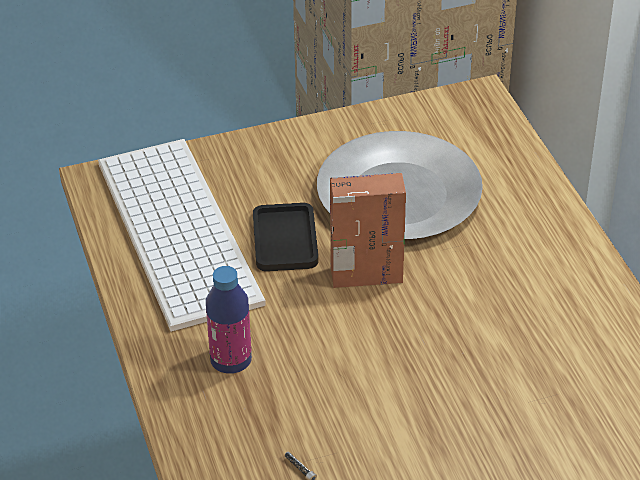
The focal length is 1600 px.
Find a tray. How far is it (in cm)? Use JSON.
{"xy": [285, 237], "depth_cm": 220.1}
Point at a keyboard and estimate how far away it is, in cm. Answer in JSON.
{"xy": [175, 229], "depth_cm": 219.5}
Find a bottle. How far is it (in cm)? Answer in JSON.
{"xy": [228, 322], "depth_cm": 195.9}
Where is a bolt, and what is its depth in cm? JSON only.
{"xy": [301, 467], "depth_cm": 189.8}
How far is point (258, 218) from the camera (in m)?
2.230
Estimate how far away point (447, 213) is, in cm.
222.4
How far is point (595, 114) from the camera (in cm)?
317.4
